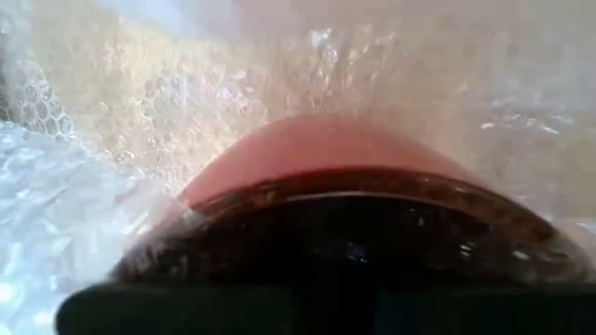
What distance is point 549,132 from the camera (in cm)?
11.1

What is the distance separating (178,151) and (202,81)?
3.6 cm

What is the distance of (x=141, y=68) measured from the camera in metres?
0.141

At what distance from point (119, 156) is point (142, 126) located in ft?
0.074

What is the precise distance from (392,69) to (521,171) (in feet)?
0.210

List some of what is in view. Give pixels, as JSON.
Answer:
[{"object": "red mug", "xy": [325, 153]}]

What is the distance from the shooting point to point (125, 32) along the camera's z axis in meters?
0.140

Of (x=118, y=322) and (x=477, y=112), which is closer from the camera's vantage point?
(x=118, y=322)

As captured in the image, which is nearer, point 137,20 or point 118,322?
point 118,322

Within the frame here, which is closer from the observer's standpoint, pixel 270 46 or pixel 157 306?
pixel 157 306

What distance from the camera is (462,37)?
11.2cm

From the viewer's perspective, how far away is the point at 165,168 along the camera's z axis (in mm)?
151

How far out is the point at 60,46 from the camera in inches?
5.89

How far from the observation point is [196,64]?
0.134 metres

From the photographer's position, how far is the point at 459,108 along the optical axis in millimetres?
118

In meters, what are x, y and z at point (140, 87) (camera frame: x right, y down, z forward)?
(-0.075, -0.039, 0.143)

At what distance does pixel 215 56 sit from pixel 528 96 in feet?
0.411

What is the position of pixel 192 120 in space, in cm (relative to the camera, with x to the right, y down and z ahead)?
(-4.9, -2.2, 14.1)
